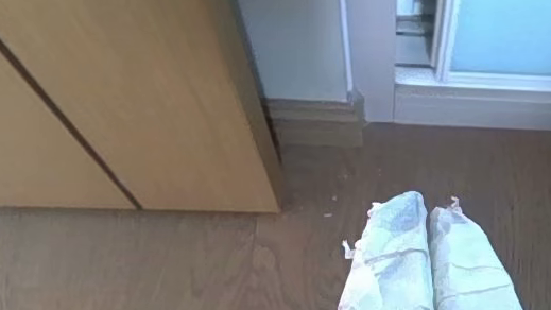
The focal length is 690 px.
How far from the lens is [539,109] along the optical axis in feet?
2.453

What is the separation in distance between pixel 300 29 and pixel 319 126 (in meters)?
0.152

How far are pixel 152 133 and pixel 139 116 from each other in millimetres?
28

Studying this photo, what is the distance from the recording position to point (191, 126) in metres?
0.585

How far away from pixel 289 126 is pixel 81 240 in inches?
10.10

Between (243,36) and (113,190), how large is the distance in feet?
0.678

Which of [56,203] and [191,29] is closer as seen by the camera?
[191,29]

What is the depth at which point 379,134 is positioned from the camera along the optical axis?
79.5 cm

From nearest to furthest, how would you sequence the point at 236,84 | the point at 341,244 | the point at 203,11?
1. the point at 203,11
2. the point at 236,84
3. the point at 341,244

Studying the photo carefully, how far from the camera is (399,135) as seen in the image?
79.2 cm

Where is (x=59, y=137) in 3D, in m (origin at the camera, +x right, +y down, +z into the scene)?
(-0.181, -0.013, 0.620)

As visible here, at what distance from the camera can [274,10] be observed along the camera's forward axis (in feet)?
2.035

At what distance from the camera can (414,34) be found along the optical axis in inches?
29.95

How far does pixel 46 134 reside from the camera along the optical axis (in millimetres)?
619

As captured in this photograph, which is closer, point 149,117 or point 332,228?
point 149,117

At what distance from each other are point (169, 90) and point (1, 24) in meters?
0.116

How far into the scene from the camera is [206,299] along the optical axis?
0.723 metres

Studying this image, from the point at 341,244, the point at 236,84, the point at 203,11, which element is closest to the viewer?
the point at 203,11

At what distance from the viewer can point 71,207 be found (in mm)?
783

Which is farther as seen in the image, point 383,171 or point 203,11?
point 383,171

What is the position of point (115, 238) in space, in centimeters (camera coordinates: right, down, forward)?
(-17.1, 9.1, 76.8)

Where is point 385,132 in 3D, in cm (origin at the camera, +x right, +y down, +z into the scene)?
(12.8, -2.6, 79.6)

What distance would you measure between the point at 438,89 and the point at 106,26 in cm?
39.2
